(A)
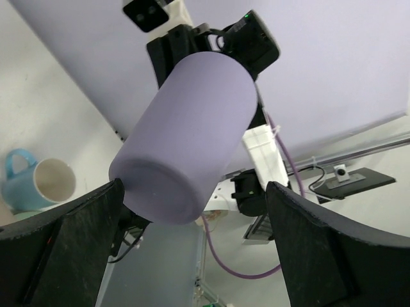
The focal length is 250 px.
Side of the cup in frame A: left.
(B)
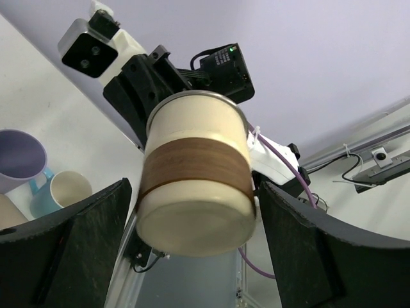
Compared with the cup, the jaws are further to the right in the image.
